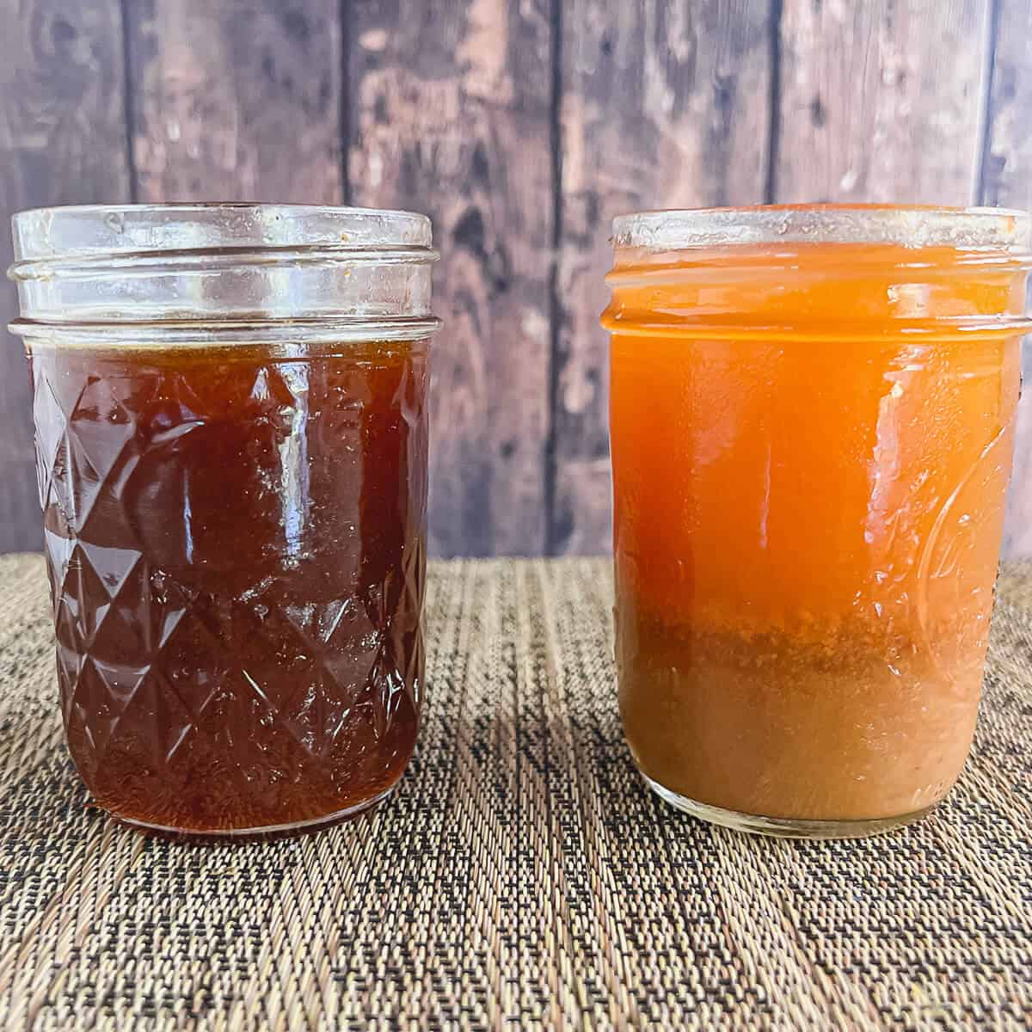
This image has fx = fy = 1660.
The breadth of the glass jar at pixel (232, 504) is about 60 mm.
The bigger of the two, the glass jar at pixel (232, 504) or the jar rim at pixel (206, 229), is the glass jar.
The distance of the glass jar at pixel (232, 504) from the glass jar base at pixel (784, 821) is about 102 mm.
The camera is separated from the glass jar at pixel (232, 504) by 257 mm.
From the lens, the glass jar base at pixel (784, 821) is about 269 mm away.
